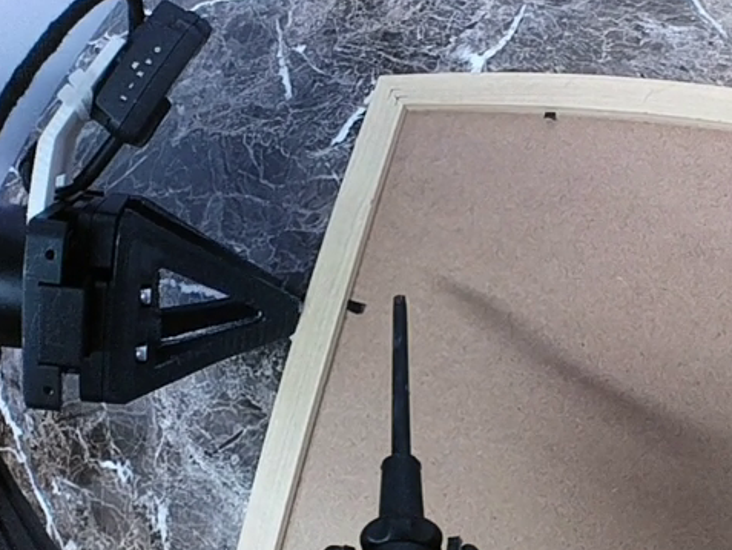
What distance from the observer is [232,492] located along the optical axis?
226 millimetres

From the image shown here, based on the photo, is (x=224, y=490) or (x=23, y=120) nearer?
(x=224, y=490)

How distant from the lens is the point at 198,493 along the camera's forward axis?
23.4cm

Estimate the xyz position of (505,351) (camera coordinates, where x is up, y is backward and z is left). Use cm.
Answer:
(-2.6, -17.6, -4.8)

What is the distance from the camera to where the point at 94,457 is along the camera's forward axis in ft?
0.903

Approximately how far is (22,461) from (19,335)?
0.722 ft

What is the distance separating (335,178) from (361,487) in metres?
0.150

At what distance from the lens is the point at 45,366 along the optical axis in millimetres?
148

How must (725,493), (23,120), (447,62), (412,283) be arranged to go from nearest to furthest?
1. (725,493)
2. (412,283)
3. (447,62)
4. (23,120)

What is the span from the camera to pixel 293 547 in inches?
7.25

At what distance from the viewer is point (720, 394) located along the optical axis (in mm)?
138

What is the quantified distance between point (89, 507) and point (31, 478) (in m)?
0.078

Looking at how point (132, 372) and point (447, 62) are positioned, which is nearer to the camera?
point (132, 372)

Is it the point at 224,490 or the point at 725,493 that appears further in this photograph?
the point at 224,490

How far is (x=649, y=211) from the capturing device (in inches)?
6.63

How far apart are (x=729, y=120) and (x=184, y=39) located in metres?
0.203

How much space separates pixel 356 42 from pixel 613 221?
0.193 m

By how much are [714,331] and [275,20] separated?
1.075ft

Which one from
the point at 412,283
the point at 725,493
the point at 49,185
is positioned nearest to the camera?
the point at 725,493

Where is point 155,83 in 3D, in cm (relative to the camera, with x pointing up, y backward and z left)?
(6.8, -16.9, 7.5)

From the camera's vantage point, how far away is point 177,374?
182 millimetres

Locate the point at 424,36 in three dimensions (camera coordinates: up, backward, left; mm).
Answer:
(133, -272, -31)

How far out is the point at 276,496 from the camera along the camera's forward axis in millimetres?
191
